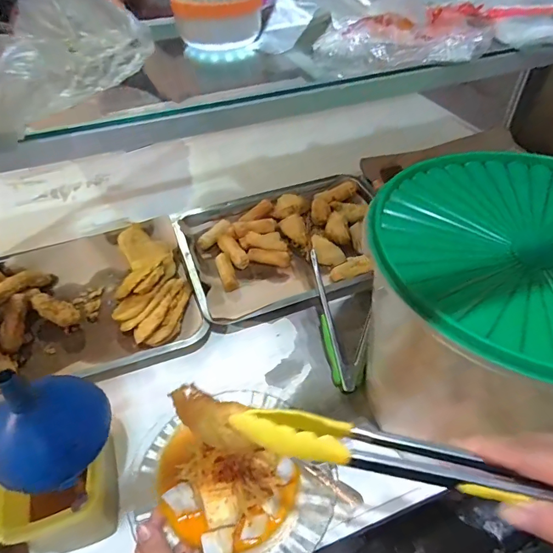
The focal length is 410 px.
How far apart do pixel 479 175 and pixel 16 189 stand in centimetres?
98.6

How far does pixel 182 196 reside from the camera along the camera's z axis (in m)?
0.94

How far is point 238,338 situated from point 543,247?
41.1 cm

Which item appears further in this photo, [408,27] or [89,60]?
[408,27]

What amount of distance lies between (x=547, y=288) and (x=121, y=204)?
0.83 metres

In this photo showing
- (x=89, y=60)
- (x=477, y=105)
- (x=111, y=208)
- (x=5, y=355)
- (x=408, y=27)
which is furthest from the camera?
(x=477, y=105)

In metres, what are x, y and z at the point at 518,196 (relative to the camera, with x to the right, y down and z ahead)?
(0.247, -0.082, 0.420)

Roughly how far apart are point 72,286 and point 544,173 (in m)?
0.70

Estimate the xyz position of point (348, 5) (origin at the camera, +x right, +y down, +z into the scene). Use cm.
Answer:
(8.4, -31.7, 47.9)

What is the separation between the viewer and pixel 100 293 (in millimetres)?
682

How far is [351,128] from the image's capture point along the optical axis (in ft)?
3.45

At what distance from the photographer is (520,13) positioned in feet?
1.47

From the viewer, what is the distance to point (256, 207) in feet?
2.60

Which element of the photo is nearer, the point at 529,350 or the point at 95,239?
the point at 529,350

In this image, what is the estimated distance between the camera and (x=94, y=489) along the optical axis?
37.8cm

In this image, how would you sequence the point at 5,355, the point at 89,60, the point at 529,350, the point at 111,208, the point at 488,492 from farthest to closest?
the point at 111,208
the point at 5,355
the point at 89,60
the point at 529,350
the point at 488,492

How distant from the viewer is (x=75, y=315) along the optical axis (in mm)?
623

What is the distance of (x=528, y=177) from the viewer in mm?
442

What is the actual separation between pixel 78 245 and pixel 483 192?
654 millimetres

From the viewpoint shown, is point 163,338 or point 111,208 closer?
point 163,338

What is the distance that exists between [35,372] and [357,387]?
45.6 cm

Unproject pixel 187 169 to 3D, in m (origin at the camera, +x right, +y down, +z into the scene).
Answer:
(-0.210, -0.251, 0.965)

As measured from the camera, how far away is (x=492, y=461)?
24.3 centimetres
